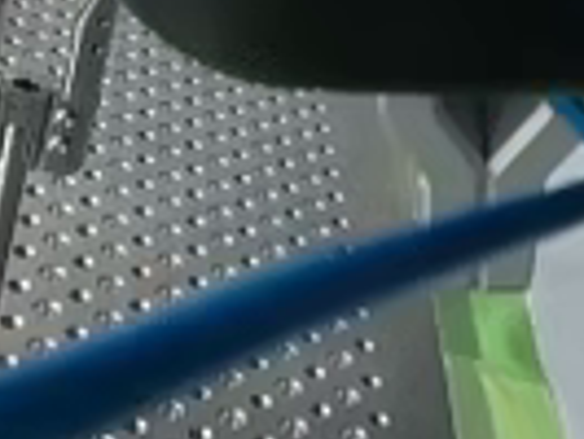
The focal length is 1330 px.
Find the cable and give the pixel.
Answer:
[94, 384]

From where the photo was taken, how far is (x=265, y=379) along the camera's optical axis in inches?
17.30

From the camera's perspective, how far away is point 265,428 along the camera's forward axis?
420 millimetres

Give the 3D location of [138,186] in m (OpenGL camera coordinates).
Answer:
(-0.060, 0.013, -0.524)

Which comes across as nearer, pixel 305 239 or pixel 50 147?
pixel 50 147

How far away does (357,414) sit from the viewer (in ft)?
1.436

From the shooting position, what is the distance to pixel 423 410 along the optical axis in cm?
44.9

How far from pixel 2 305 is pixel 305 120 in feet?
0.689

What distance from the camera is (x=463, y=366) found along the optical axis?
0.476 m

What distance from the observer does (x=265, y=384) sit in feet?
1.437

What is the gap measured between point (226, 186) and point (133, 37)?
0.416 feet

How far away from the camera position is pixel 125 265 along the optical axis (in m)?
0.472

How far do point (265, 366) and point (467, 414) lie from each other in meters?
0.071

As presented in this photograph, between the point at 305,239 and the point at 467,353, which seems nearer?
the point at 467,353

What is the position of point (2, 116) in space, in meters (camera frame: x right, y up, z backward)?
(-0.066, 0.024, -0.308)

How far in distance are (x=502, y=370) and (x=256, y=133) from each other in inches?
6.52

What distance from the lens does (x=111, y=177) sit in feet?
1.705
